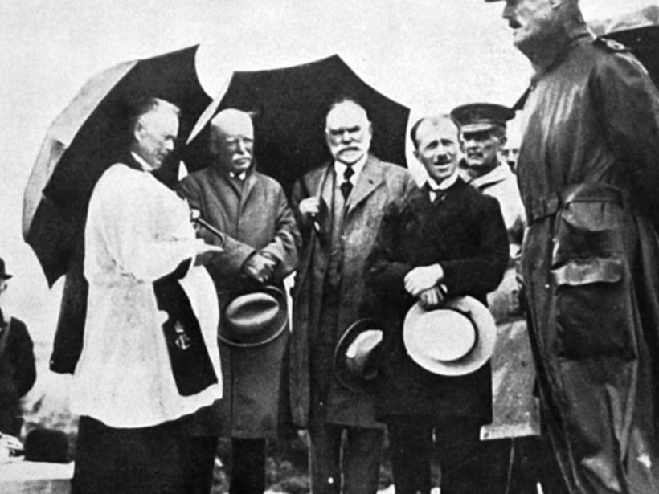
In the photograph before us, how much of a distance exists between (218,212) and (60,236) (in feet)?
2.46

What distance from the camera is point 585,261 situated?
5544 mm

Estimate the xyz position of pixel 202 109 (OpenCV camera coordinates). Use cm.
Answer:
(-59, -64, 604)

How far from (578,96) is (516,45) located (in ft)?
1.47

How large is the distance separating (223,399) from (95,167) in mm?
1227

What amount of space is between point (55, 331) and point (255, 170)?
119 cm

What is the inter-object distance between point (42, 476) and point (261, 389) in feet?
3.50

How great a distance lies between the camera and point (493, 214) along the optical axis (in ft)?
18.9

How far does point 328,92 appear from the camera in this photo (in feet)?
19.7

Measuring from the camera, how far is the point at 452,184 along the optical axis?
19.2 feet

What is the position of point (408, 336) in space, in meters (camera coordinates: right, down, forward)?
(0.35, 0.40, 5.74)

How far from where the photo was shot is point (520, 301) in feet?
18.9

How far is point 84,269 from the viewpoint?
6018 mm

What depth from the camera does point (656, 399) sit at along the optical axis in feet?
18.2

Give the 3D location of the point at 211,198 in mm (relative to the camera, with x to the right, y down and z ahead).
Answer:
(-543, -226, 5994)

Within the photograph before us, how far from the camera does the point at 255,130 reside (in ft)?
19.7

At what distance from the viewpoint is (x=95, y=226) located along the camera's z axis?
5984mm

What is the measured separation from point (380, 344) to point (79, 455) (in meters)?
1.46
